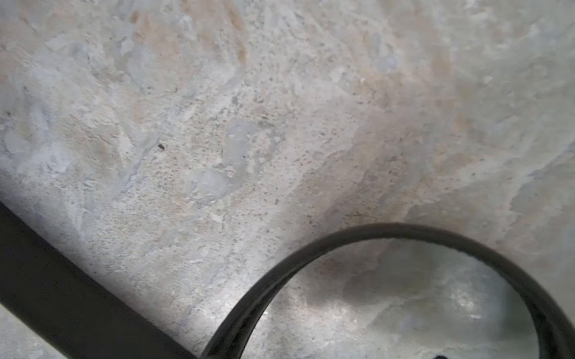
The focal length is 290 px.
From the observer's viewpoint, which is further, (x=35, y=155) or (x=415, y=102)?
(x=35, y=155)

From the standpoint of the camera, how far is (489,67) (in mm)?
102

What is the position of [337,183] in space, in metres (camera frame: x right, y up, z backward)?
(0.022, -0.002, -0.124)

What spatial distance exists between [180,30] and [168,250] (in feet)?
0.320

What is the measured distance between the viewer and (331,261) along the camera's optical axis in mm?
128

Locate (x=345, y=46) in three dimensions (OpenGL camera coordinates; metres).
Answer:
(0.024, 0.050, -0.119)

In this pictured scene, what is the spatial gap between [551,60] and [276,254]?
0.130m

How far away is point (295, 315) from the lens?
0.446 feet

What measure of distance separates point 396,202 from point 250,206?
6.6 centimetres

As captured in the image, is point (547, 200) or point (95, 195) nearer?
point (547, 200)

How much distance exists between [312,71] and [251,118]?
0.108 feet

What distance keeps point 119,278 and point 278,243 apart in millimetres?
93

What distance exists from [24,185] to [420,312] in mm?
219

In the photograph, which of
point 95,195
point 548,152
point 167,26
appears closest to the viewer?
point 548,152

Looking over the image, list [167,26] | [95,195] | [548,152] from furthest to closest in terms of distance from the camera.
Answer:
[95,195] > [167,26] > [548,152]

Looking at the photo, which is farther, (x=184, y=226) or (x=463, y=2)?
(x=184, y=226)

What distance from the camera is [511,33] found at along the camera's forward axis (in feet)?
0.326

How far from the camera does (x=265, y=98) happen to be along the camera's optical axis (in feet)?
0.432

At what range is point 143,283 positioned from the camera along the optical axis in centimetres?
16.2

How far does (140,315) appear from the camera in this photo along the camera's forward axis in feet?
0.539

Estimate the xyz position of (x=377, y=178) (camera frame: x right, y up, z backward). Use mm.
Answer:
(39, 0, -119)

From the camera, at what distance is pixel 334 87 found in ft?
0.398

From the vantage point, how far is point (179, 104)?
0.478 ft
